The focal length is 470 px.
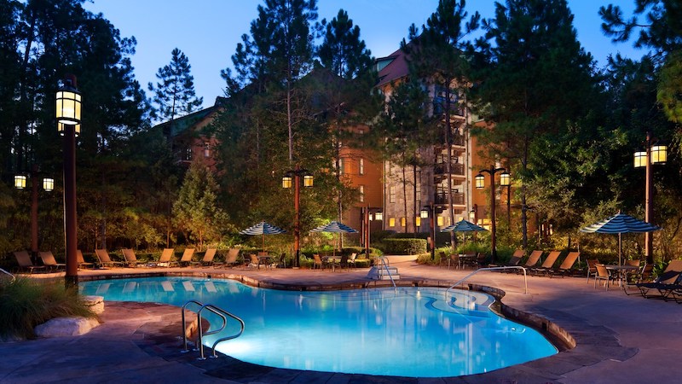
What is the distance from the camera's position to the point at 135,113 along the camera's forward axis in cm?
2361

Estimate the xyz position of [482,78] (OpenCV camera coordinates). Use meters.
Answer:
(6.79, -5.40, 22.69)

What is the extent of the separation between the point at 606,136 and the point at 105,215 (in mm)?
21945

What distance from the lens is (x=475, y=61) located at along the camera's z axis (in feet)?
77.5

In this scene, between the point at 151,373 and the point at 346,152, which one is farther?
the point at 346,152

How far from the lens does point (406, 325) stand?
10.6 metres

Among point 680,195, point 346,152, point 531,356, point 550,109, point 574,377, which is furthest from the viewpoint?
point 346,152

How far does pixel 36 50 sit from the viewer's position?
83.6ft

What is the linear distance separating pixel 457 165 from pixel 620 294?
92.1 ft

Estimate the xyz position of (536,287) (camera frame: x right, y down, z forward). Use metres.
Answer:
(5.73, 2.78, 13.89)

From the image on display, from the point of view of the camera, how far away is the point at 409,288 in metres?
15.3

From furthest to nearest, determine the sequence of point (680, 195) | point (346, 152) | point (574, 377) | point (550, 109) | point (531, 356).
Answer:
1. point (346, 152)
2. point (550, 109)
3. point (680, 195)
4. point (531, 356)
5. point (574, 377)

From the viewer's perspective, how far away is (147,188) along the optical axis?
2555cm

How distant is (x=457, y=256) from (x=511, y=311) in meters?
10.1

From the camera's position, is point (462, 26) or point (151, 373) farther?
point (462, 26)

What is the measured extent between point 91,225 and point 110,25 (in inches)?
519

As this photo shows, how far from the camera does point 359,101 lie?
28578mm

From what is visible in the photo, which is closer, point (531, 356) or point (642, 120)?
point (531, 356)

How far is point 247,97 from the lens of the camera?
107 feet

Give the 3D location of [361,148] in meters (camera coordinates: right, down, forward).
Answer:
(1.31, -2.71, 29.84)

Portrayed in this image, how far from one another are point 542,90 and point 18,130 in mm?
25214

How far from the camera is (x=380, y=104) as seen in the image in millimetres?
29172

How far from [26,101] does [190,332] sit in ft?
59.1
